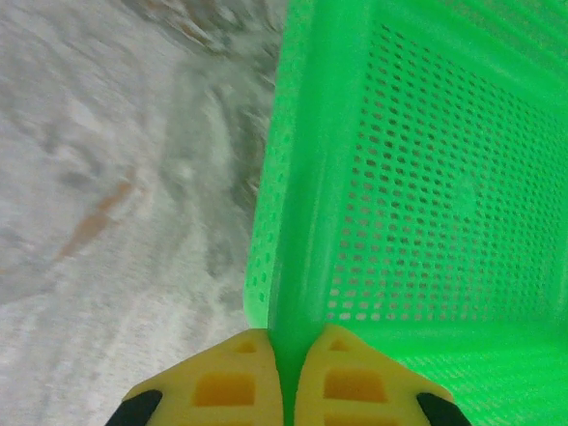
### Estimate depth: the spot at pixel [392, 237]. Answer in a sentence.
The spot at pixel [392, 237] is at a depth of 7.9 inches.

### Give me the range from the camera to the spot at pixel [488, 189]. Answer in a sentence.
The distance from the camera to the spot at pixel [488, 189] comes out to 9.2 inches.

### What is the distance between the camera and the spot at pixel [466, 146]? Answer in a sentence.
As far as I can tell, the spot at pixel [466, 146] is 8.7 inches from the camera.

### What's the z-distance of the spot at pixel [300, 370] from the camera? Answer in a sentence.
In camera coordinates, the spot at pixel [300, 370] has a depth of 2.7 inches.

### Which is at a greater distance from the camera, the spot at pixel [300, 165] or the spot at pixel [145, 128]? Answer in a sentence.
Out of the spot at pixel [300, 165] and the spot at pixel [145, 128], the one further from the camera is the spot at pixel [145, 128].

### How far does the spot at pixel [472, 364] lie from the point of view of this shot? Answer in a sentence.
From the lens, the spot at pixel [472, 364] is about 8.1 inches away.

